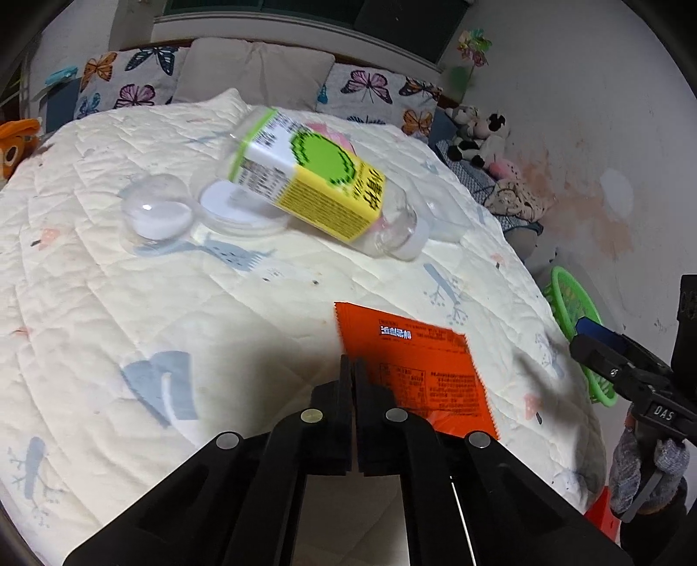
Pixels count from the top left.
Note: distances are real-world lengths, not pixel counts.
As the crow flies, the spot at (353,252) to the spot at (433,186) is 0.230 metres.
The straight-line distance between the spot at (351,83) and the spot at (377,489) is 1.184 metres.
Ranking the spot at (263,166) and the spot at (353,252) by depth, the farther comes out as the spot at (353,252).
